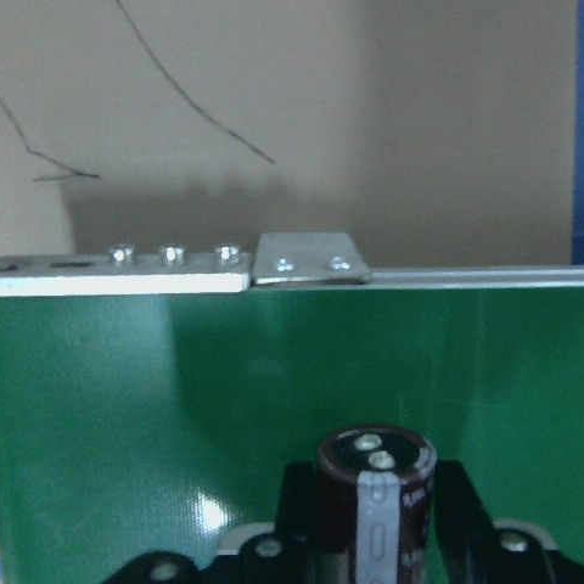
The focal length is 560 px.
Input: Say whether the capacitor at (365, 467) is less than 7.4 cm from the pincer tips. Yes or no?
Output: yes
